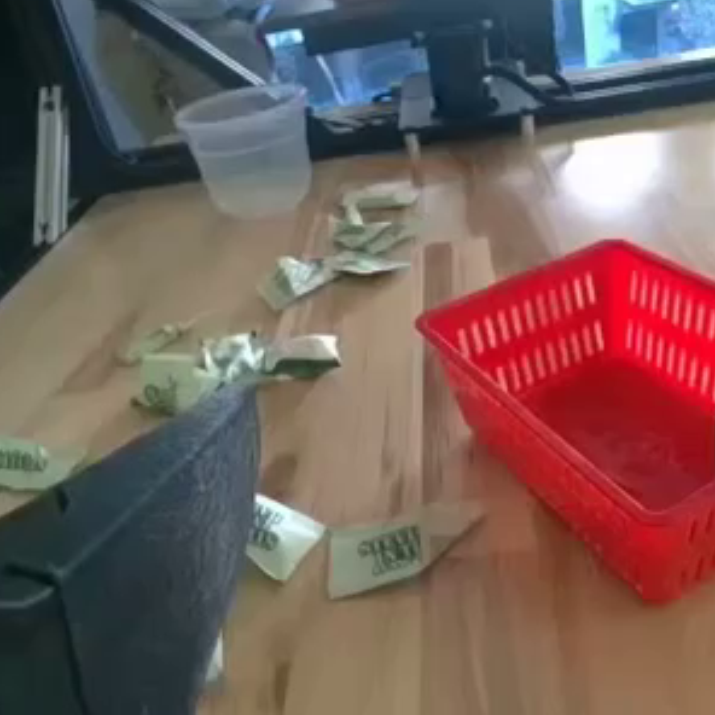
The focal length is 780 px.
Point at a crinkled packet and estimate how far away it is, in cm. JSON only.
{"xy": [283, 532], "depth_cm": 31.1}
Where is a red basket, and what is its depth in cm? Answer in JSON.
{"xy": [595, 351], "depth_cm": 38.5}
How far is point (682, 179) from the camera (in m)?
0.570
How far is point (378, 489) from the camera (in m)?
0.330
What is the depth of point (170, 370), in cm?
41.7
